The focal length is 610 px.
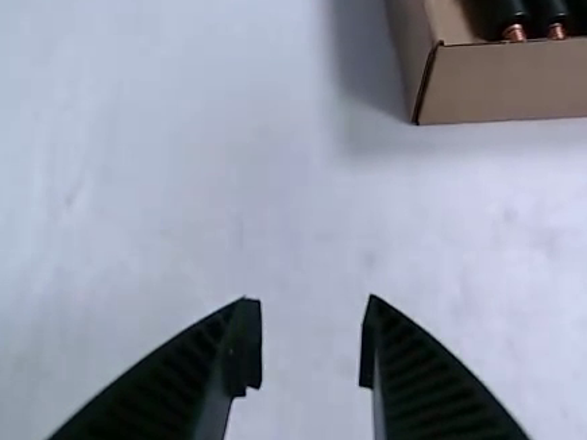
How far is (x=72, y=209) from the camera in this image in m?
0.24

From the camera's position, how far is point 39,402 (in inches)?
8.25

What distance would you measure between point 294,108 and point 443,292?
10.1 centimetres

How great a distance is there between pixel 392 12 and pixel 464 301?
0.14m

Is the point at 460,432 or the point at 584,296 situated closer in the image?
the point at 460,432

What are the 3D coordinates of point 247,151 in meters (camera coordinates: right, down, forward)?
(-0.019, -0.029, 0.258)

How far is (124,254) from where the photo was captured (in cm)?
23.5

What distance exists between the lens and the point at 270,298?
23.0cm

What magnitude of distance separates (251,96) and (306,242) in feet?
0.24

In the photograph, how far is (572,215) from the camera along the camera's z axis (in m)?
0.25

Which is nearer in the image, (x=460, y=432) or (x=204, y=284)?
(x=460, y=432)

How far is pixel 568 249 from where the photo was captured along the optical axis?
246mm

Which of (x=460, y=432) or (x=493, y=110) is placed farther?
(x=493, y=110)

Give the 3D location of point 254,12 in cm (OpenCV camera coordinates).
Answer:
(-1.9, -9.9, 29.2)

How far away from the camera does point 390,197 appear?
252 millimetres

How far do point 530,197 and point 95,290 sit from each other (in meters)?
0.18

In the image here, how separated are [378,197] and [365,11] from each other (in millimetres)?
101

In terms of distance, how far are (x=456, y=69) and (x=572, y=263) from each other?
0.09 meters

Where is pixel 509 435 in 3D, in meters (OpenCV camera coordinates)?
(0.031, 0.031, 0.090)

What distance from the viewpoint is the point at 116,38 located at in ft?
0.92

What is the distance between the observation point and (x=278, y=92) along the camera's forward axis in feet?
0.89
